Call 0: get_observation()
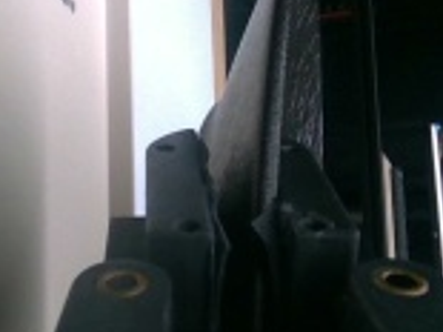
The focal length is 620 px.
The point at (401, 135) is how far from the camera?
160.8 cm or so.

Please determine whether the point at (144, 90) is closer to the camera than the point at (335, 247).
no

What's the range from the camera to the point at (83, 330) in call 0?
Roughly 6.4 cm from the viewpoint.

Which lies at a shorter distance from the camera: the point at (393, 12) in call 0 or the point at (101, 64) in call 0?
The point at (101, 64) in call 0 is closer.

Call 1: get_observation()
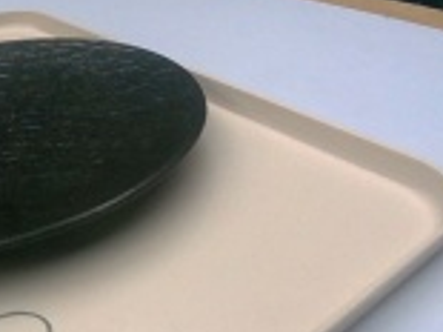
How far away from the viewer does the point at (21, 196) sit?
Looks like 25.1 cm.

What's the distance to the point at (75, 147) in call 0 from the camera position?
The camera is 29.6 cm from the point at (75, 147) in call 0.

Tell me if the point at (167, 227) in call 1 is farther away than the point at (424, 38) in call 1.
no

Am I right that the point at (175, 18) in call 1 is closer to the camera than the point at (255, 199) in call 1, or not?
no

